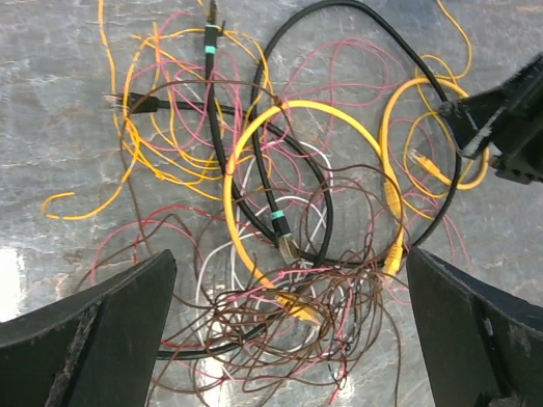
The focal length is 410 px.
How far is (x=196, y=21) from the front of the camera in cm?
35.1

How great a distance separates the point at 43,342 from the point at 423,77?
46.0 centimetres

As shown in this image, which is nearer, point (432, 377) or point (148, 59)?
point (432, 377)

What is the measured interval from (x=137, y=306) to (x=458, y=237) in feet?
1.36

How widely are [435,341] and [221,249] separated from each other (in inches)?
9.28

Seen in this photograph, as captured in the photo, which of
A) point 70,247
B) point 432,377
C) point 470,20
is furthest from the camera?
point 470,20

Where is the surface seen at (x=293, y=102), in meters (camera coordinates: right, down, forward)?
(0.020, -0.092, 0.372)

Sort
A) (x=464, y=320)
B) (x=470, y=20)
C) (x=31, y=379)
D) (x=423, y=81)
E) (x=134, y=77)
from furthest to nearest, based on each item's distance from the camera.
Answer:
(x=470, y=20) > (x=423, y=81) > (x=134, y=77) > (x=464, y=320) > (x=31, y=379)

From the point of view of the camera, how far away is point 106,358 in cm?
9.8

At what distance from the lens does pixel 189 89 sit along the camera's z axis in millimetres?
341

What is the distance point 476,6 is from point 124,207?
498 mm

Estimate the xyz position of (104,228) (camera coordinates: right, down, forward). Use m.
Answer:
(-0.121, 0.019, 0.301)

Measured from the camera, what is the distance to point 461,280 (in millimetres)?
105

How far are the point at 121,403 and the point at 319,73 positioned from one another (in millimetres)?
352

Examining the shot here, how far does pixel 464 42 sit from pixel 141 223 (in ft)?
1.45

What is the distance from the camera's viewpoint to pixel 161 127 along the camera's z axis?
32.7 cm

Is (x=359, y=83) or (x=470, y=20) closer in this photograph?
(x=359, y=83)

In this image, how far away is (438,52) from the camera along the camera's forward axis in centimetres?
47.1

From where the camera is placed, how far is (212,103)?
0.34 m

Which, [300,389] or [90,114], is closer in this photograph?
[90,114]

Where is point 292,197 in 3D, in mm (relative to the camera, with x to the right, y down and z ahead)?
(19, -5, 361)

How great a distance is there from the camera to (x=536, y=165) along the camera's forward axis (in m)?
0.32

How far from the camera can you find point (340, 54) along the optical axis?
410 mm
